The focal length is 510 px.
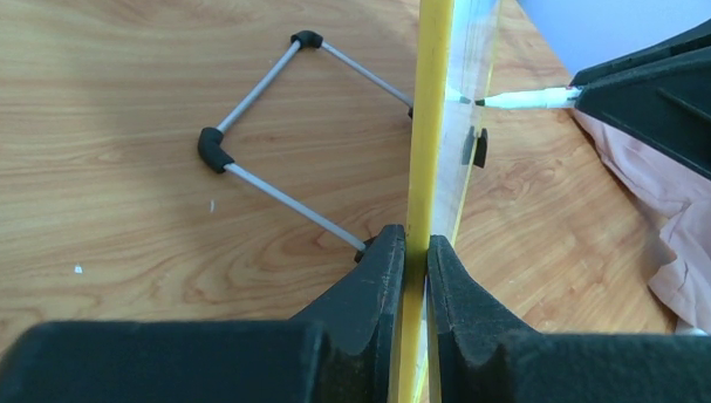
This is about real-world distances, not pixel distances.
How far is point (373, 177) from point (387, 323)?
252mm

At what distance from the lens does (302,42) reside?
358 mm

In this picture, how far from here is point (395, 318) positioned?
0.089 metres

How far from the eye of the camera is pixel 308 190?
292mm

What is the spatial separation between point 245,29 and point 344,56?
8.0cm

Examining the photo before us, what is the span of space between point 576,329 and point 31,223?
0.355 metres

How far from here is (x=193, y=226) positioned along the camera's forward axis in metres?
0.239

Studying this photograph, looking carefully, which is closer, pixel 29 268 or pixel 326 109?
pixel 29 268

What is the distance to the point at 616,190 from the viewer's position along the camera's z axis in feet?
1.981

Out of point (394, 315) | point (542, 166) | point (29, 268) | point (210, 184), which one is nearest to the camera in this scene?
point (394, 315)

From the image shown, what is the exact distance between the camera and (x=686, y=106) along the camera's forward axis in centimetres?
20.6

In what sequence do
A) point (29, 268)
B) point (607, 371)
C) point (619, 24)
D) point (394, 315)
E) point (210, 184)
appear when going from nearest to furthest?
point (607, 371) → point (394, 315) → point (29, 268) → point (210, 184) → point (619, 24)

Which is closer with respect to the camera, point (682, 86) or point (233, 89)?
point (682, 86)

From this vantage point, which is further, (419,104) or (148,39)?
(148,39)

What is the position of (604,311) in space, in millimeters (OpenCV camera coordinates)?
(220, 97, 425)

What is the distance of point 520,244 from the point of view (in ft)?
1.311

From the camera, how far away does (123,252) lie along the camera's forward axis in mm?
215

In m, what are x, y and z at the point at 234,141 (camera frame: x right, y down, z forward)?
(-0.064, -0.033, 0.279)

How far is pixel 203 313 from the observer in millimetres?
220

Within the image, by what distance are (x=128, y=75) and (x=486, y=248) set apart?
0.831ft

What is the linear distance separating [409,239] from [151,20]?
0.234m

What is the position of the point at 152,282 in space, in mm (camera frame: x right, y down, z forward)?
(-80, 32, 215)

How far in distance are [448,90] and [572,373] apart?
8.5 cm
